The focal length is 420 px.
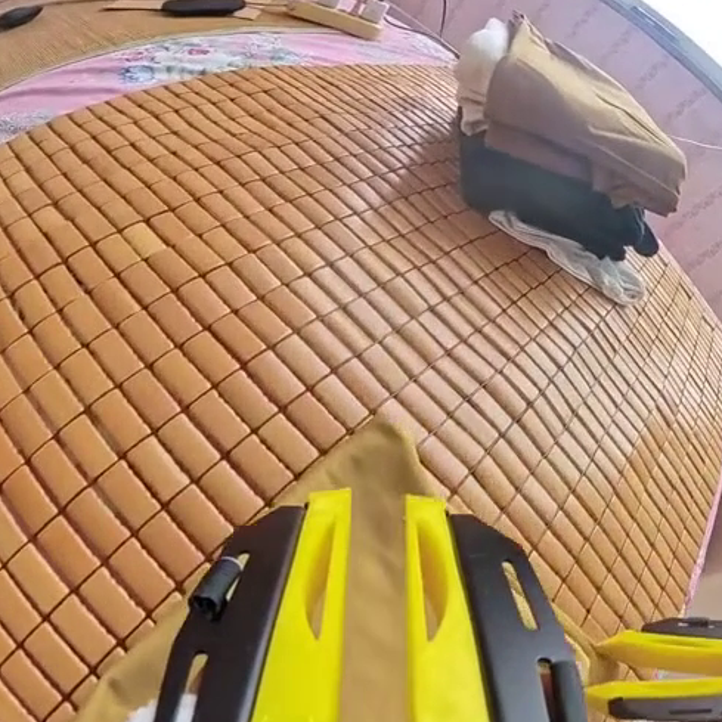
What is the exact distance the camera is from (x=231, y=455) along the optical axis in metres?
0.228

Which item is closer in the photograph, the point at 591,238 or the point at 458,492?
the point at 458,492

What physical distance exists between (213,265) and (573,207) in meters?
0.371

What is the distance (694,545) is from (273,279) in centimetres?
49.3

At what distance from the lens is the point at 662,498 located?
34.6 centimetres

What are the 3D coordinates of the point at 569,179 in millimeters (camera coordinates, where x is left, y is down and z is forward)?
(-210, -205, 402)

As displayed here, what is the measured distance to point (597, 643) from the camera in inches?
9.25

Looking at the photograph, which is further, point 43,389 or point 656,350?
point 656,350

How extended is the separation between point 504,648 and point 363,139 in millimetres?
510

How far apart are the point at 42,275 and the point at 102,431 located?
138mm

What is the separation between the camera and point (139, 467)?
207mm

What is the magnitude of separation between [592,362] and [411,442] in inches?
9.85

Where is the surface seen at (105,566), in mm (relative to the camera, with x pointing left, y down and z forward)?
(135, 96, 173)

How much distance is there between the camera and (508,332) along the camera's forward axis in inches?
14.40

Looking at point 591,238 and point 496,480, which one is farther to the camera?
point 591,238

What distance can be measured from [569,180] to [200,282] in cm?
37.1

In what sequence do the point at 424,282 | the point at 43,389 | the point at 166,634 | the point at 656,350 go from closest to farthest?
the point at 166,634 < the point at 43,389 < the point at 424,282 < the point at 656,350

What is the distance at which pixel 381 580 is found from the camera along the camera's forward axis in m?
0.213

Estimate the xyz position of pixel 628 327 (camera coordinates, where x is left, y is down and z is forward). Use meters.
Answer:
(-0.331, -0.063, 0.471)

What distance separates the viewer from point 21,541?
164 mm

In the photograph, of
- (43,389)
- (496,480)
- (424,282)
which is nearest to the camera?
(43,389)

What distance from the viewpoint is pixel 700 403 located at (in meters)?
0.477

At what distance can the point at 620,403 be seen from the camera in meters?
0.388
